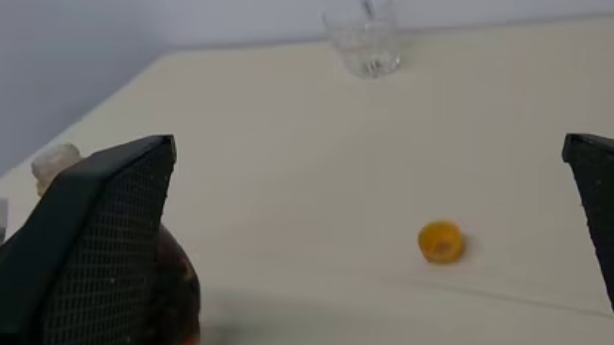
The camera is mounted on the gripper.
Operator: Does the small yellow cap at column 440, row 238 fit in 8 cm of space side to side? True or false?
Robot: True.
